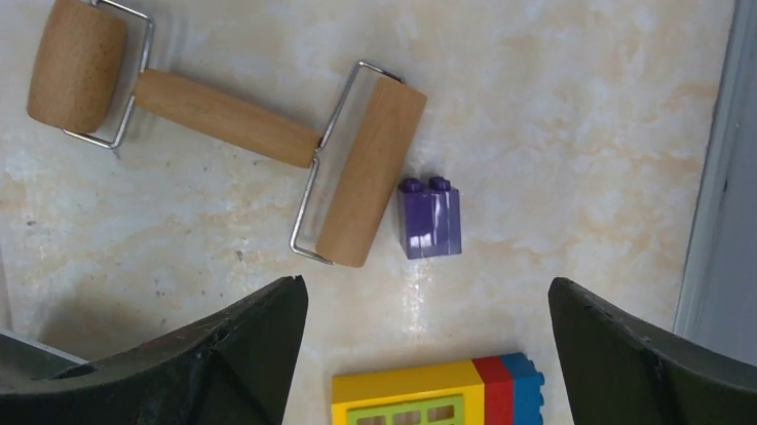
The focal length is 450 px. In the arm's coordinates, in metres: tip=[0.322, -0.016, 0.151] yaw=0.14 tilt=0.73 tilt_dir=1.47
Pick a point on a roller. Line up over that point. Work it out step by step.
Roller: pixel (80, 54)
Spot straight below the gripper: (384, 222)
Error right in the picture ≈ -0.144 m
Error up in the picture ≈ 0.088 m
Picture right, in the arm's axes = (cos(yaw), sin(yaw)) = (cos(0.14), sin(0.14)) = (0.990, 0.140)
Picture up, in the arm's axes = (-sin(yaw), cos(yaw)) = (-0.140, 0.990)
Move = error right * picture right + error up * picture up = -0.144 * (0.990, 0.140) + 0.088 * (-0.140, 0.990) = (-0.155, 0.067) m
New position = tip + move = (0.322, -0.016) + (-0.155, 0.067) = (0.167, 0.051) m
Length of the move = sqrt((-0.155)^2 + 0.067^2) = 0.169 m
Lined up to begin with (within 0.02 m)? 0.169 >= 0.02, so no
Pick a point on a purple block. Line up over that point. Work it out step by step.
Purple block: pixel (430, 234)
Spot straight below the gripper: (384, 222)
Error right in the picture ≈ 0.024 m
Error up in the picture ≈ -0.003 m
Picture right, in the arm's axes = (cos(yaw), sin(yaw)) = (cos(0.14), sin(0.14)) = (0.990, 0.140)
Picture up, in the arm's axes = (-sin(yaw), cos(yaw)) = (-0.140, 0.990)
Move = error right * picture right + error up * picture up = 0.024 * (0.990, 0.140) + (-0.003) * (-0.140, 0.990) = (0.024, 0.000) m
New position = tip + move = (0.322, -0.016) + (0.024, 0.000) = (0.346, -0.016) m
Length of the move = sqrt(0.024^2 + 0.000^2) = 0.024 m
Lined up to begin with (within 0.02 m)? 0.024 >= 0.02, so no
